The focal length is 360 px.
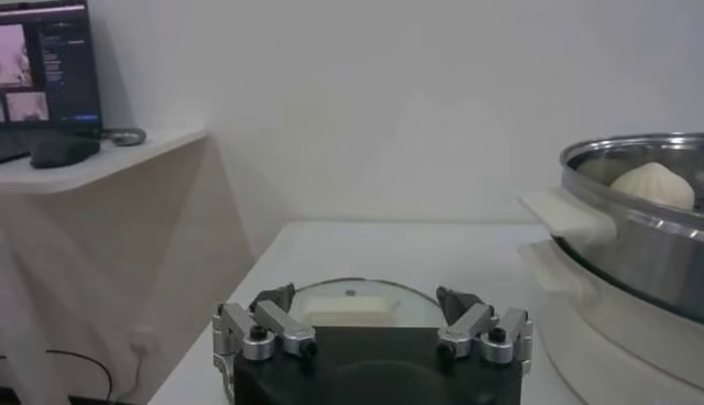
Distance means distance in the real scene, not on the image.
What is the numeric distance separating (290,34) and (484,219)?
511 mm

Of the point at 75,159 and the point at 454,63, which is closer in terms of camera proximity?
the point at 75,159

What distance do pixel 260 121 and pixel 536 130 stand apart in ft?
1.725

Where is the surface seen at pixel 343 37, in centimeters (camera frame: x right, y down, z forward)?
(-1.8, -29.9, 65.0)

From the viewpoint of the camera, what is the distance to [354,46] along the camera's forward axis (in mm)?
652

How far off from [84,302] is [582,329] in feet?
3.846

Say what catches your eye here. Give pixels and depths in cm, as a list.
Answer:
- steamer [633,238]: 25.9 cm
- lid [352,303]: 39.5 cm

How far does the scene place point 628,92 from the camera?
1.997ft

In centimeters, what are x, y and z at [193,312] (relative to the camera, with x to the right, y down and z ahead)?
(-41.7, 27.9, 93.5)

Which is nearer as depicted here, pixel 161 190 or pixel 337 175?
pixel 337 175

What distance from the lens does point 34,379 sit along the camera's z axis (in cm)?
102.9

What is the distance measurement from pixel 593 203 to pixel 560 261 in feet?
0.225

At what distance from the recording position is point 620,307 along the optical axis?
0.280 m

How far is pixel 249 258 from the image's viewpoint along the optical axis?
0.849 m

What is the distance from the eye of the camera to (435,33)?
2.049 ft

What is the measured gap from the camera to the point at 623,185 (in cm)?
39.2

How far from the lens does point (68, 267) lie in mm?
955

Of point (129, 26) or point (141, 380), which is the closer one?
point (129, 26)
